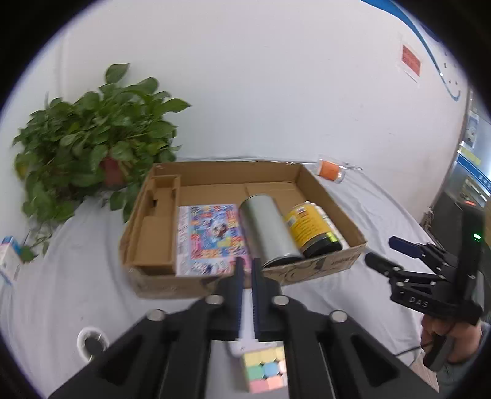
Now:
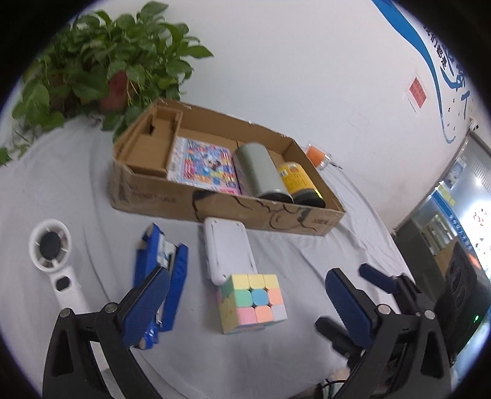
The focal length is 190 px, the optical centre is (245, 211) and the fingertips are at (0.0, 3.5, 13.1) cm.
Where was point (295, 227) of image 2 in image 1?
[314, 274]
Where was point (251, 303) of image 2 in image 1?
[263, 375]
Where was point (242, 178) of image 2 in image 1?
[251, 238]
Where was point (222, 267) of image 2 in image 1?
[240, 340]
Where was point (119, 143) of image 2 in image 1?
[124, 239]
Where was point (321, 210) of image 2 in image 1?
[337, 253]
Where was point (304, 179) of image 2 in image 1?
[315, 222]
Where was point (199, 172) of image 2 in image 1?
[207, 245]
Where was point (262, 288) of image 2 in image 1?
[273, 361]
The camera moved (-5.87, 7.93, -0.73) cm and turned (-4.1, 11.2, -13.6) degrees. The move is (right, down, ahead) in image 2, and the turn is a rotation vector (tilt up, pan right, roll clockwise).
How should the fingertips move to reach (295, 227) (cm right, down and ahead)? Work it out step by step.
Match in image 1: (314, 274)
Lens distortion: too large to triangulate
Estimated depth ≈ 34.5 cm
Right of the camera ≈ 9.4 cm
Down from the camera ≈ 3.1 cm
From the fingertips = (right, down, depth) - fingertips = (9.4, 3.1, 34.5) - (0.0, 3.5, 13.1) = (9.4, -0.4, 21.4) cm
Would closing now pinch that exact spot? no
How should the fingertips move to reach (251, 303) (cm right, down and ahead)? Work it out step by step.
Match in image 1: (263, 375)
Lens distortion: too large to triangulate
Estimated depth ≈ 16.3 cm
Right of the camera ≈ 0.6 cm
Down from the camera ≈ 8.6 cm
From the fingertips = (right, down, depth) - fingertips = (0.6, 8.6, 16.3) - (0.0, 3.5, 13.1) = (0.6, 5.1, 3.2) cm
Would closing now pinch that exact spot? no
